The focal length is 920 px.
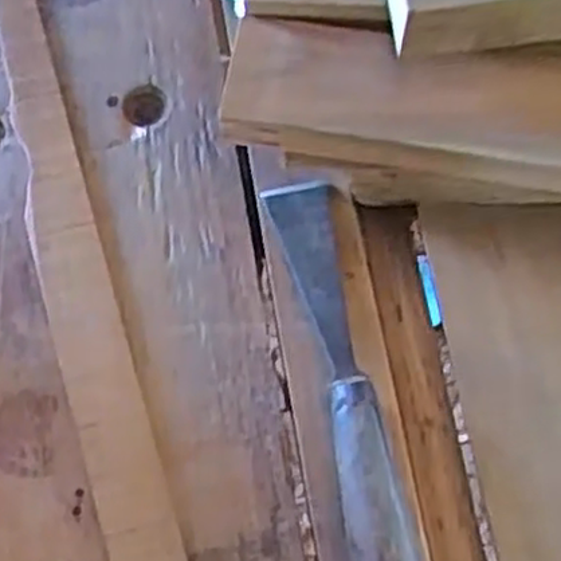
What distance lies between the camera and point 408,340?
506 mm

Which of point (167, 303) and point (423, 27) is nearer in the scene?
point (423, 27)

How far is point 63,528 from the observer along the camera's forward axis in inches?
17.66

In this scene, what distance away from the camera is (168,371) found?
0.478m

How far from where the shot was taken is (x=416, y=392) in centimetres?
49.5

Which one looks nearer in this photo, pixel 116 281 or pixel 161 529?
pixel 161 529

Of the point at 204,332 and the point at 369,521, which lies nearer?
the point at 369,521

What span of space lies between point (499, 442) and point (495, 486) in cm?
2.3

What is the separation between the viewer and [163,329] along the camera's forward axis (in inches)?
19.17

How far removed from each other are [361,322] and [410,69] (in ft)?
0.441

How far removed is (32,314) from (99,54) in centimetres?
16.5

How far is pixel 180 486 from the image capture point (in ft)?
1.496

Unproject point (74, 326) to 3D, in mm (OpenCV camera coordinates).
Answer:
(-111, 25, 489)

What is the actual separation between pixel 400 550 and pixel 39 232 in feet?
0.845

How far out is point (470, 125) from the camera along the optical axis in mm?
457

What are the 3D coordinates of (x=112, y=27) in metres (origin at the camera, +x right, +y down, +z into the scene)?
(-0.102, -0.152, 0.557)

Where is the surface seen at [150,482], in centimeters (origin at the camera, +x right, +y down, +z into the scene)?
(-6.6, 10.2, 45.7)

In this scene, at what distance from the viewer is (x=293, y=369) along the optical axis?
0.478m

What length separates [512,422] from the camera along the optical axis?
0.478 m

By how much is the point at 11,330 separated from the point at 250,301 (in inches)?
5.13

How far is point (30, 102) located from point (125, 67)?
0.060 metres
